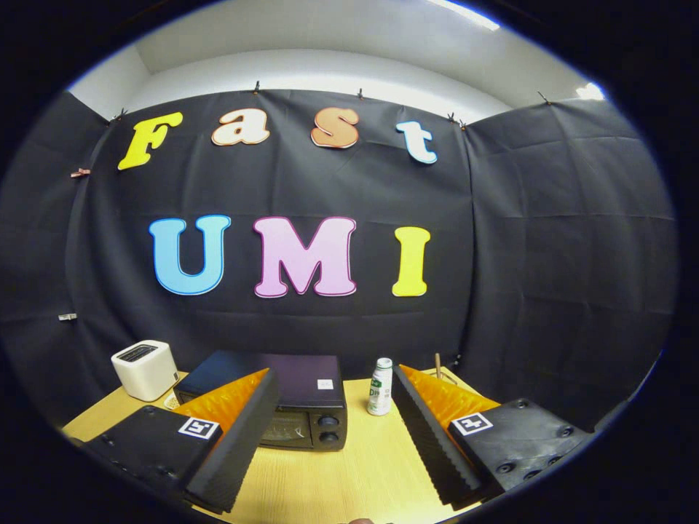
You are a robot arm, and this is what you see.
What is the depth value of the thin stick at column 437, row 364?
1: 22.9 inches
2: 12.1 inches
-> 1
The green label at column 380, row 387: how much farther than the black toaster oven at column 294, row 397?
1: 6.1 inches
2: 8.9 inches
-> 1
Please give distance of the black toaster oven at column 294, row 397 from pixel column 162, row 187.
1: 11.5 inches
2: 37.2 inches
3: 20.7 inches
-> 2
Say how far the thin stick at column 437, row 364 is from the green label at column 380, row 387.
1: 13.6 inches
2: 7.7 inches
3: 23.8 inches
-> 2
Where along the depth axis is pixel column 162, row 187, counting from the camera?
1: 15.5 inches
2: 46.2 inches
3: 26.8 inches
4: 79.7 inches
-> 3
